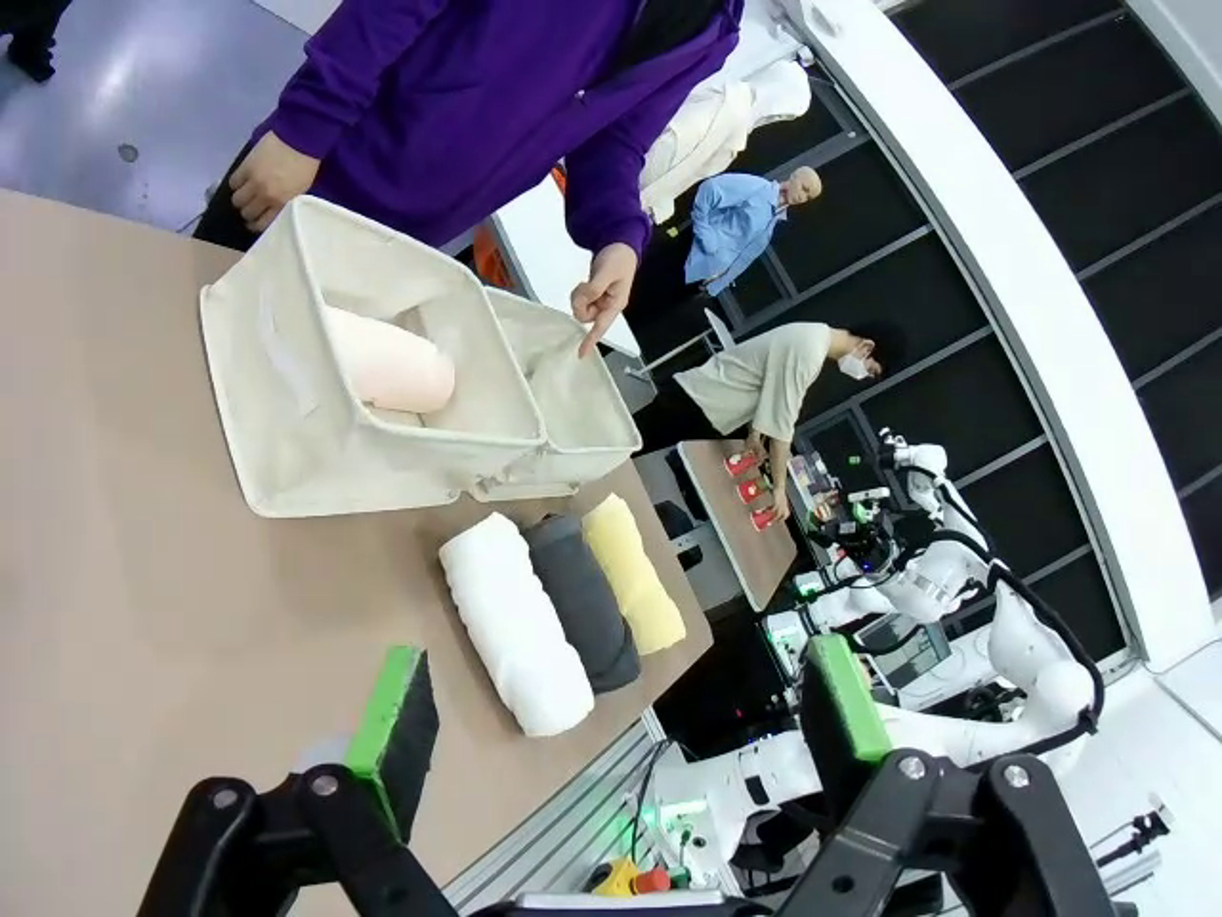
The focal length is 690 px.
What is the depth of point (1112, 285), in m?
3.386
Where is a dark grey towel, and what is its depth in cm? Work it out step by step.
Position in the image: (569, 574)
Endpoints: (544, 518), (621, 685)
Apparent size = sqrt((621 - 544)**2 + (685 - 518)**2) = 184 px
Physical size ~ 20.3 cm
Depth = focal length * physical size / apparent size = 690 * 20.3 / 184 = 76.1 cm
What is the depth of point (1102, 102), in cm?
329.1
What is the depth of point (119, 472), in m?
0.384
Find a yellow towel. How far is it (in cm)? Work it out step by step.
Position in the image: (608, 526)
Endpoints: (600, 506), (666, 646)
Apparent size = sqrt((666 - 600)**2 + (646 - 506)**2) = 155 px
Physical size ~ 20.7 cm
Depth = focal length * physical size / apparent size = 690 * 20.7 / 155 = 92.1 cm
